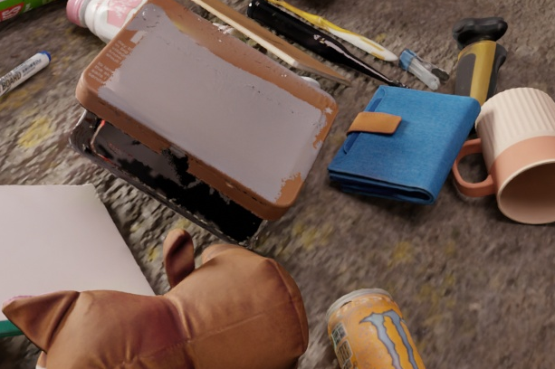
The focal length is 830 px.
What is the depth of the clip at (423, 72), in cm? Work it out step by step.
Edges: (399, 55), (443, 82)
True size across the view ≈ 5.7 cm
Size in pixels = √((443 − 399)² + (82 − 55)²) = 52 px
Depth = focal length × true size / size in pixels = 830 × 5.7 / 52 = 91.0 cm
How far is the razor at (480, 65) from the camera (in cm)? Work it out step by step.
Edges: (479, 17), (479, 104)
True size across the view ≈ 9.3 cm
Size in pixels = 104 − 17 = 87 px
Depth = focal length × true size / size in pixels = 830 × 9.3 / 87 = 88.7 cm
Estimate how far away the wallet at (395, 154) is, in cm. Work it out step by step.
Edges: (329, 176), (480, 105)
True size across the view ≈ 15.7 cm
Size in pixels = √((480 − 329)² + (176 − 105)²) = 167 px
Depth = focal length × true size / size in pixels = 830 × 15.7 / 167 = 78.0 cm
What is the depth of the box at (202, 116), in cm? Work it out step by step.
Edges: (111, 76), (312, 164)
True size across the view ≈ 20.4 cm
Size in pixels = √((312 − 111)² + (164 − 76)²) = 219 px
Depth = focal length × true size / size in pixels = 830 × 20.4 / 219 = 77.3 cm
